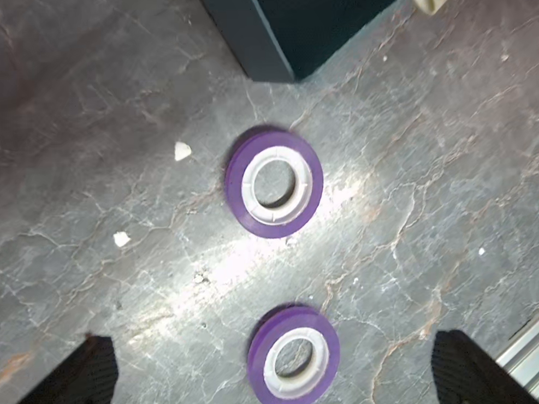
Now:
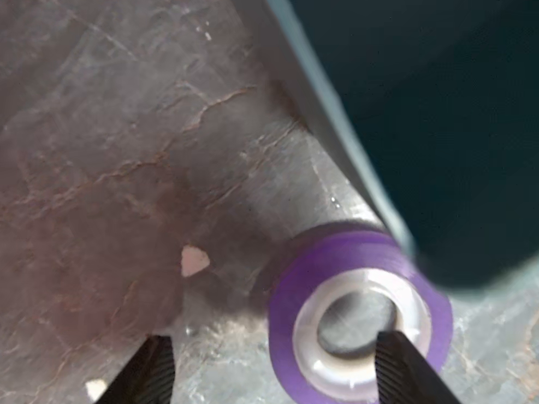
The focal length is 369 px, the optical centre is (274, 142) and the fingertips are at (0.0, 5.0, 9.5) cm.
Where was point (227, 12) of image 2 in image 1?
[200, 9]
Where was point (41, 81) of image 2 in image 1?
[93, 43]
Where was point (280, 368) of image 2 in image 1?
[234, 209]
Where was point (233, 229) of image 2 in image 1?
[204, 131]
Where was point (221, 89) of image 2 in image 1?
[197, 51]
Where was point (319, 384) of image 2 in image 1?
[256, 218]
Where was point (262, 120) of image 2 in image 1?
[219, 69]
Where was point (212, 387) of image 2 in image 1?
[193, 231]
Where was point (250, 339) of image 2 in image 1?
[215, 197]
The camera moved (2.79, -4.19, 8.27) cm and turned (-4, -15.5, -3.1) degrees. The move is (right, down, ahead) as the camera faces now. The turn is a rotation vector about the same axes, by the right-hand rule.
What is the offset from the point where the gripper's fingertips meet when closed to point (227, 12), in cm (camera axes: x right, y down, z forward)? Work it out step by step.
Same point in image 1: (200, 9)
Lens distortion: small
With the camera's turn undone = (200, 9) rotated by (4, 15.5, 3.1) degrees = (308, -20)
Disparity in x = 308 - 227 = 81 px
Pixels from centre = 308 - 274 = 34 px
Depth = (focal length · move right - pixels from centre · move ahead) / disparity = (369 · 2.79 - 34 · 8.27) / 81 = (1029.51 - 281.18) / 81 = 748.33 / 81 = 9.2 cm
Right of the camera ≈ -1.2 cm
Down from the camera ≈ -3.1 cm
From the fingertips = (right, down, depth) - fingertips = (-1.2, -3.1, 9.2) - (0.0, 5.0, 9.5) = (-1.2, -8.1, -0.3) cm
Would closing now pinch that exact spot? no
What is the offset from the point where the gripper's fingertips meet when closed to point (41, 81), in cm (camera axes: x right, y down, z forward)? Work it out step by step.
Same point in image 1: (93, 43)
Lens distortion: small
With the camera's turn undone = (93, 43) rotated by (4, 15.5, 3.1) degrees = (208, 18)
Disparity in x = 208 - 41 = 167 px
Pixels from centre = 208 - 274 = -66 px
Depth = (focal length · move right - pixels from centre · move ahead) / disparity = (369 · 2.79 - (-66) · 8.27) / 167 = (1029.51 - (-545.82)) / 167 = 1575.33 / 167 = 9.4 cm
Right of the camera = (x - centre x) · depth / focal length = (41 - 274) · 9.4 / 369 = -5.9 cm
Down from the camera = (y - centre y) · depth / focal length = (81 - 142) · 9.4 / 369 = -1.6 cm
From the fingertips = (right, down, depth) - fingertips = (-5.9, -1.6, 9.4) - (0.0, 5.0, 9.5) = (-5.9, -6.6, -0.1) cm
Would closing now pinch that exact spot? no
